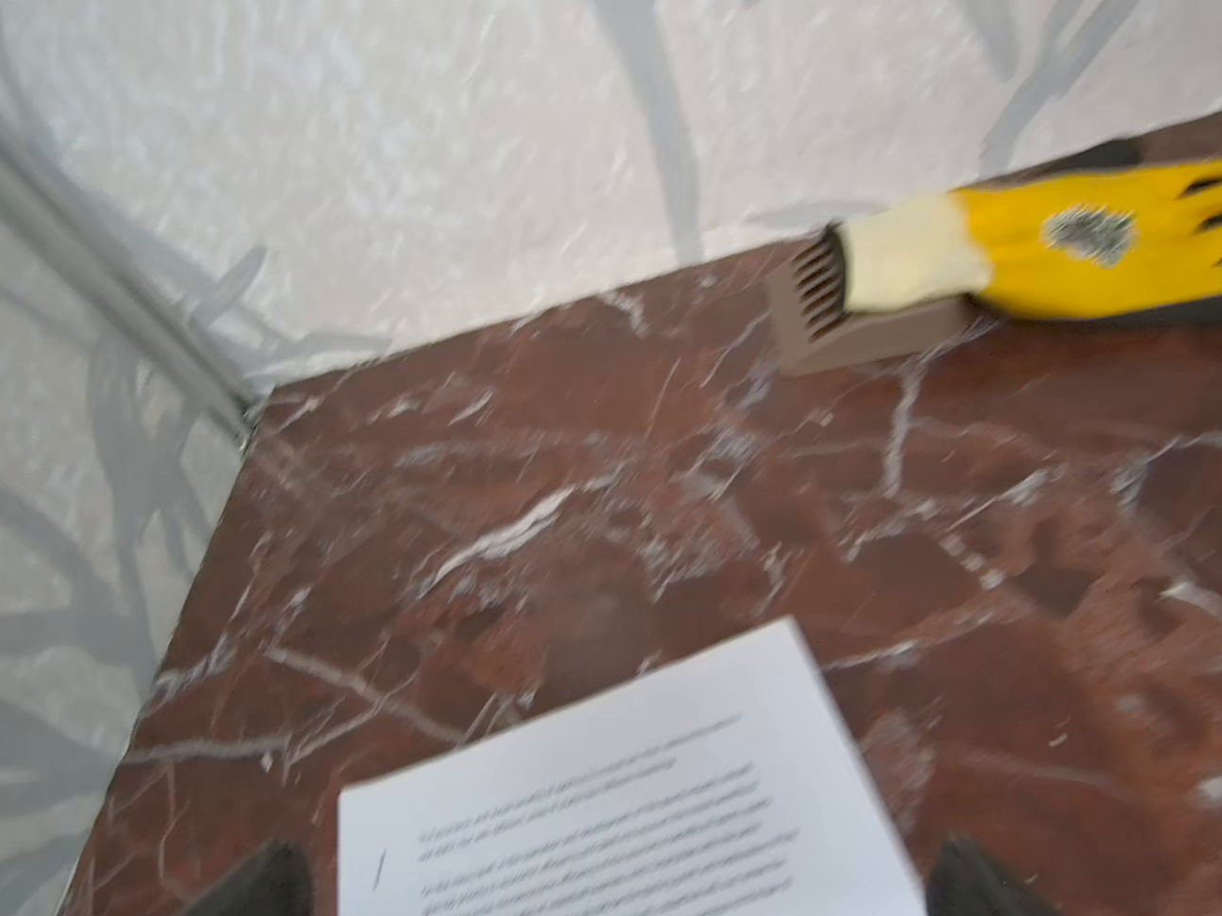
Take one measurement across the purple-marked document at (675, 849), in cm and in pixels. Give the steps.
Actual size ≈ 22.7 cm
Opposite edges: (339, 849), (903, 849)
Size in the image = 903 - 339 = 564 px
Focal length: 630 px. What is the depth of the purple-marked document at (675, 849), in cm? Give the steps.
Depth = focal length · actual size / size in the image = 630 · 22.7 / 564 = 25.4 cm
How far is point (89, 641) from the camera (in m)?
0.40
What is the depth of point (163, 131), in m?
0.39
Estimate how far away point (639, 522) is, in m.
0.33
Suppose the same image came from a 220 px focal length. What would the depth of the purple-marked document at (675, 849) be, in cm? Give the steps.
Depth = focal length · actual size / size in the image = 220 · 22.7 / 564 = 8.9 cm
